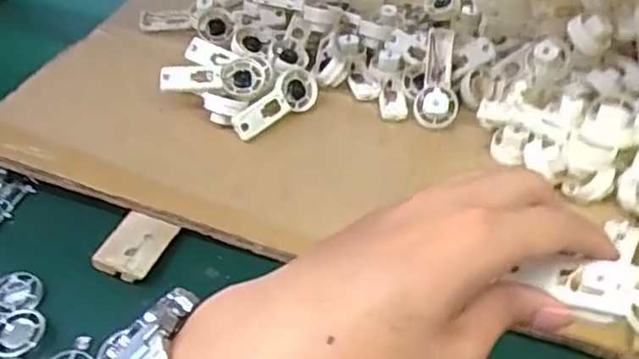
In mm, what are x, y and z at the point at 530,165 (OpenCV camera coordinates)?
(171, -11, 527)

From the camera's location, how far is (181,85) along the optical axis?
60.1 centimetres

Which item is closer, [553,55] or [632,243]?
[632,243]

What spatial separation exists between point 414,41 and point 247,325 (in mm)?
485

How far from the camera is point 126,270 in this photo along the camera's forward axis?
19.68 inches

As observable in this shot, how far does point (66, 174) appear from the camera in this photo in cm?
54.7

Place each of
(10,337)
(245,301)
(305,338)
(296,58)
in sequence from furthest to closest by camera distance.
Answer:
(296,58) → (10,337) → (245,301) → (305,338)

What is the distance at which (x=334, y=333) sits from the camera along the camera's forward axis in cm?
23.4

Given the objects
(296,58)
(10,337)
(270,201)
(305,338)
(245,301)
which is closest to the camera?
(305,338)

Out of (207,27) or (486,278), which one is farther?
(207,27)

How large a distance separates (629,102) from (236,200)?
34.3 centimetres

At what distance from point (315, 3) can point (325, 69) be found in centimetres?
10.7

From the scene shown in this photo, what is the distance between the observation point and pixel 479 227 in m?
0.24

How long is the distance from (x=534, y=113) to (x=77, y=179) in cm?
38.8

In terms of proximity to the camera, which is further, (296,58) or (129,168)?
(296,58)

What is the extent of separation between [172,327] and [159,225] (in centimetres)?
27.4

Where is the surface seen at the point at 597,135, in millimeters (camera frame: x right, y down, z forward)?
(221, -35, 517)

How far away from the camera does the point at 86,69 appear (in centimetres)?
64.8

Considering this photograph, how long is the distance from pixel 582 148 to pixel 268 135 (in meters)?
0.27

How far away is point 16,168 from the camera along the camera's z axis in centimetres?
58.2

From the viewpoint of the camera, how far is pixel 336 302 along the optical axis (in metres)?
0.24

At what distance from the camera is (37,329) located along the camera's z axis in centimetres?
47.1

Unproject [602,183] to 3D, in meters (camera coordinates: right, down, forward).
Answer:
(0.221, 0.003, 0.509)
